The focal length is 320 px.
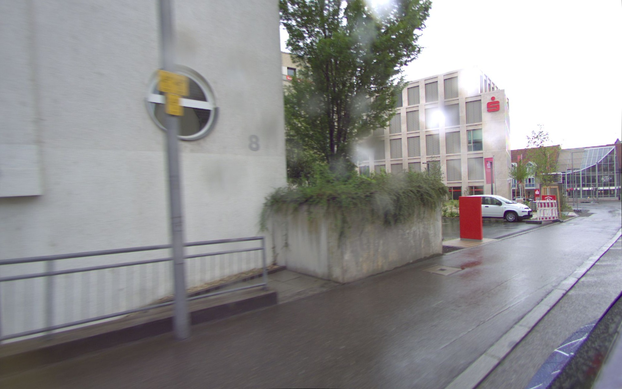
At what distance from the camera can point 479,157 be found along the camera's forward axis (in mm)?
43788

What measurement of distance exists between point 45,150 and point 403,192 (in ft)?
19.2

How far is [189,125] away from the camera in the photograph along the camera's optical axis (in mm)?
6884

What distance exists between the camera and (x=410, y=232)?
6659mm

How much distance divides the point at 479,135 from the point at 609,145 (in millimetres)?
51995

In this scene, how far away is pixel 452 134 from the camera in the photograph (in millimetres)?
45583

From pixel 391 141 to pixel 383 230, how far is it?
46.8 meters

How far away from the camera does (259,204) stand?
21.2ft

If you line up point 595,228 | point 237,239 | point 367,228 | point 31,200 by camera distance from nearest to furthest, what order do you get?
point 31,200, point 367,228, point 237,239, point 595,228

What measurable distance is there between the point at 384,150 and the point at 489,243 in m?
43.2

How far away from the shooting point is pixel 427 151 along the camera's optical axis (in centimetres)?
4817

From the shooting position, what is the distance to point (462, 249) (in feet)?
27.2

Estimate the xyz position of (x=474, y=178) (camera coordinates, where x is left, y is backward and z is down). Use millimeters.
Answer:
(-23109, -44234, -1681)

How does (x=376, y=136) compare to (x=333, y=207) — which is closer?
(x=333, y=207)

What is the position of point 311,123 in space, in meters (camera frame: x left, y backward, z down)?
(-0.10, -7.79, -1.57)

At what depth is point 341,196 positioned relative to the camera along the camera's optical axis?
5217 millimetres

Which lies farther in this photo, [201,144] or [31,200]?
[201,144]

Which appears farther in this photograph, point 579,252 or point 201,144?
point 579,252

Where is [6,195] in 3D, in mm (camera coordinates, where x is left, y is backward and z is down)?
(3676, -3936, 61)

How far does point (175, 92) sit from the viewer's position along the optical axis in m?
3.25

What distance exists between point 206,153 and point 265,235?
1.98 meters

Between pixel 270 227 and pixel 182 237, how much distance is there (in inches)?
72.0

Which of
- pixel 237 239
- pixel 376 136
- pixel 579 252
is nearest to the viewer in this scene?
pixel 237 239
